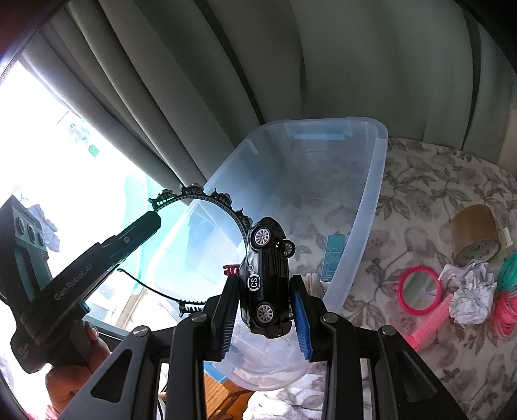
Tell me the width of the black toy car in the real world. (in cm)
=> 2.8 cm
Could you estimate how far the black toy car is from the camera in cm?
=> 10.5 cm
